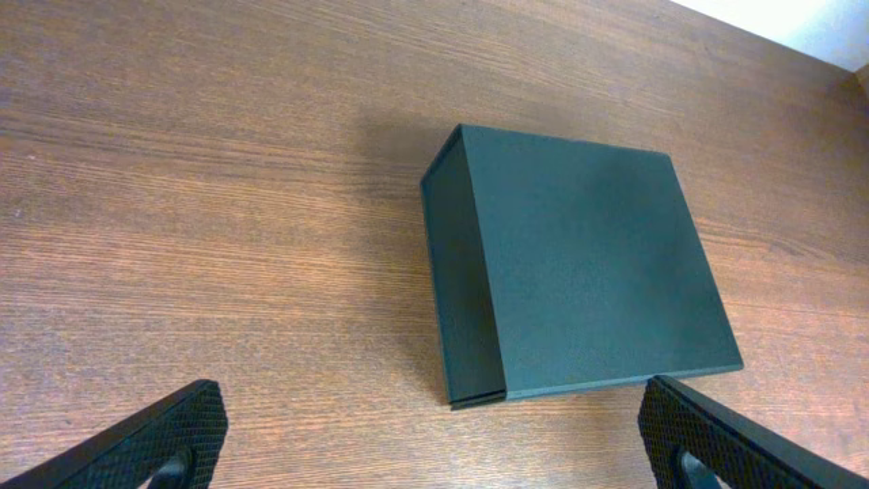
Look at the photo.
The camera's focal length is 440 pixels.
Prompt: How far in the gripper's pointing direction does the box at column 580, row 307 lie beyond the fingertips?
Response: About 16.4 centimeters.

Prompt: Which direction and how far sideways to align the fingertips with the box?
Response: 9.2 centimeters to the right.

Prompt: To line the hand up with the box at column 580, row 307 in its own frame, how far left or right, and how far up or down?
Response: 9.2 centimeters to the right / 8.7 centimeters down.

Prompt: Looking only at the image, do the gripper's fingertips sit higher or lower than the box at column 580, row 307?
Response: Lower.

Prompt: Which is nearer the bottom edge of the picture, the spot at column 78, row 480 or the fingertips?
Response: The spot at column 78, row 480.

